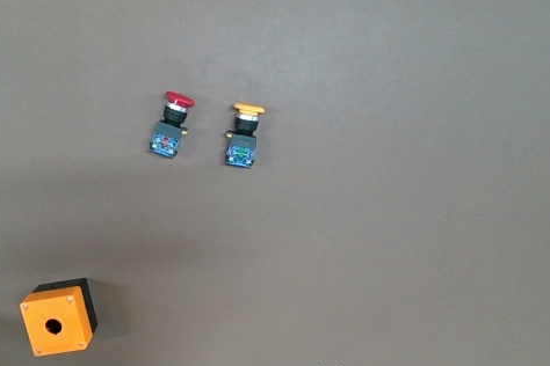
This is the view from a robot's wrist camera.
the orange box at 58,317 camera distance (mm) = 576
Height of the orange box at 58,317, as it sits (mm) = 63
